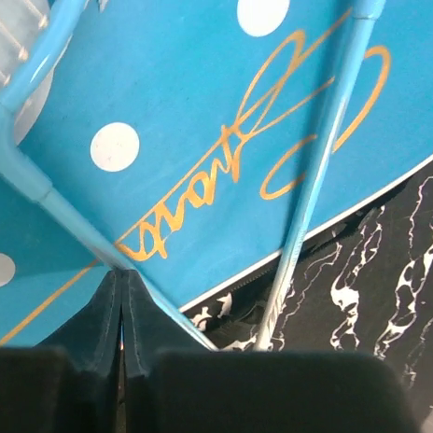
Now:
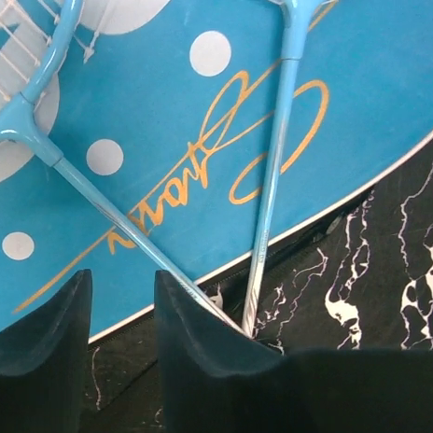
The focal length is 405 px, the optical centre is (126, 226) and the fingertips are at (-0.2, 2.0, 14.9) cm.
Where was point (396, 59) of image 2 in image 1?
out of view
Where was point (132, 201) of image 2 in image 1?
[147, 203]
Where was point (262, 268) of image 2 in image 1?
[292, 268]
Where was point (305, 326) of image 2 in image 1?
[309, 315]
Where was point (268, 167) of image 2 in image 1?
[313, 153]
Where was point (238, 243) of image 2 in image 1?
[265, 243]
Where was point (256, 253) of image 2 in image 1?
[287, 253]
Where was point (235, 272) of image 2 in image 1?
[258, 275]
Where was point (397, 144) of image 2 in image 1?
out of view
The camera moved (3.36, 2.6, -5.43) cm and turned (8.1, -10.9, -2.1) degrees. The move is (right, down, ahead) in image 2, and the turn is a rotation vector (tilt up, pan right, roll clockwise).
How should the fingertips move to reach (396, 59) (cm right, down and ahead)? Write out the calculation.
Same point in image 1: out of view, so can't triangulate
Depth by eye ≈ 18.8 cm
Right of the camera ≈ 12.7 cm
Down from the camera ≈ -7.9 cm
Offset = (right, down, depth) - fingertips = (12.7, -7.9, 18.8) - (-0.2, 2.0, 14.9) = (12.9, -9.9, 3.9) cm
Between the fingers? no
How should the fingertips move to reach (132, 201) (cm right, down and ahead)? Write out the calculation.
Same point in image 1: (147, 203)
Lens distortion: small
Without the rotation = (147, 203) rotated by (-8.1, 10.9, 2.1) degrees = (226, 263)
Parallax in x = 226 - 132 = 94 px
Pixels from centre = 226 - 126 = 100 px
Depth = (focal length * move right - pixels from centre * move ahead) / parallax = (405 * 3.36 - 100 * (-5.43)) / 94 = (1360.8 - (-543)) / 94 = 1903.8 / 94 = 20.3 cm
Right of the camera = (x - centre x) * depth / focal length = (132 - 126) * 20.3 / 405 = 0.3 cm
Down from the camera = (y - centre y) * depth / focal length = (201 - 226) * 20.3 / 405 = -1.3 cm
Offset = (right, down, depth) - fingertips = (0.3, -1.3, 20.3) - (-0.2, 2.0, 14.9) = (0.5, -3.3, 5.4) cm
Between the fingers? no
